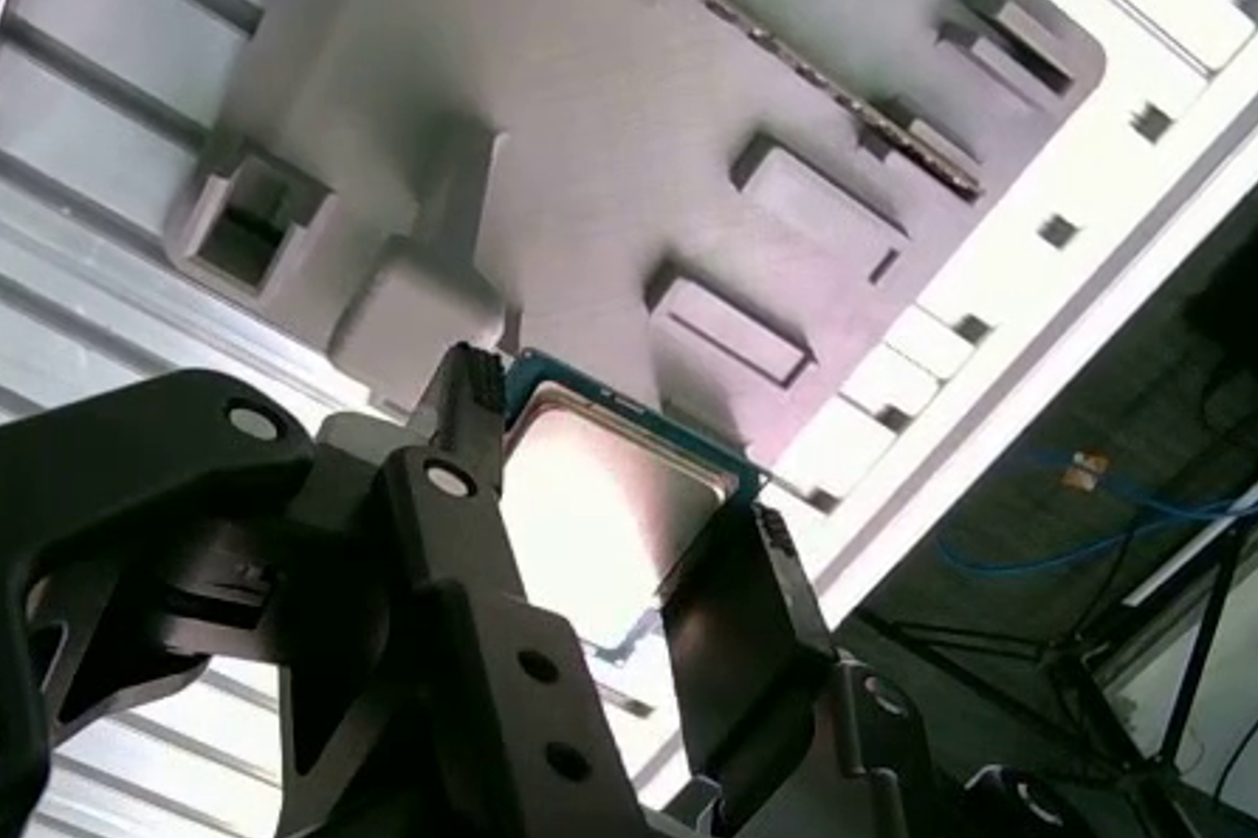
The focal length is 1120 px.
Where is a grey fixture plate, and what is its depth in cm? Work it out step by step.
Location: (432, 4)
Edges: (261, 31), (987, 211)
Size in the image = √((987 − 261)² + (211 − 31)²) = 748 px
Physical size ≈ 22.9 cm
Depth = focal length × physical size / size in the image = 1120 × 22.9 / 748 = 34.3 cm
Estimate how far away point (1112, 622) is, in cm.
135.3
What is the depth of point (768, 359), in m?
0.371
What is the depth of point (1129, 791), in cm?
117.0
